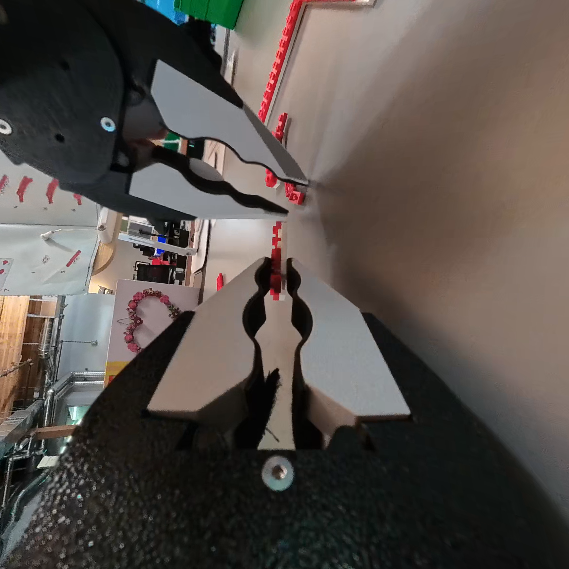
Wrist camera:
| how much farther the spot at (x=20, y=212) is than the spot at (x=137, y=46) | 29.8cm. |
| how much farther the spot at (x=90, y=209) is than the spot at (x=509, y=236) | 34.9cm. |
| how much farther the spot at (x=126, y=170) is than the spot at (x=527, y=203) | 6.8cm. |
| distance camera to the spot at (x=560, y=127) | 7.2cm. |
